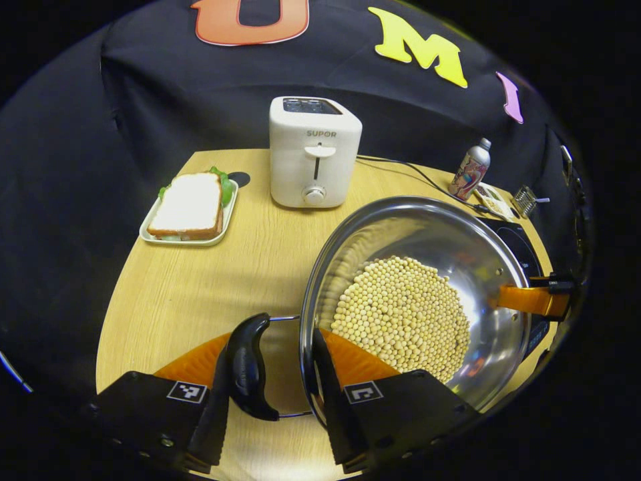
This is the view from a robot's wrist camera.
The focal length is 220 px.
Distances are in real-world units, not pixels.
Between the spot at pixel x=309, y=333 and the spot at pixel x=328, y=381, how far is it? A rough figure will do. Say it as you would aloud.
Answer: Thirty-eight millimetres
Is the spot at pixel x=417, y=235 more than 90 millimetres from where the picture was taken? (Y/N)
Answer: Y
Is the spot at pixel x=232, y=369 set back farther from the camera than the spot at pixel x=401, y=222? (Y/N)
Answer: N
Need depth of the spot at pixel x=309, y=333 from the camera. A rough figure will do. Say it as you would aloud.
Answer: One hundred thirteen millimetres
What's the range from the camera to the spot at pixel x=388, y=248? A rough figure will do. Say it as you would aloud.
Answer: Two hundred twenty-four millimetres
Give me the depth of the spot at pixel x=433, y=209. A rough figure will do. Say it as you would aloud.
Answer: One hundred ninety-three millimetres
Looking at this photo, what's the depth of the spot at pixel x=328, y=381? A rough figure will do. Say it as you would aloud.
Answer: Eighty millimetres
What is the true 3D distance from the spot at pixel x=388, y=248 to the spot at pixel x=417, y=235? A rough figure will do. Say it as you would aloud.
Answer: Thirty-eight millimetres
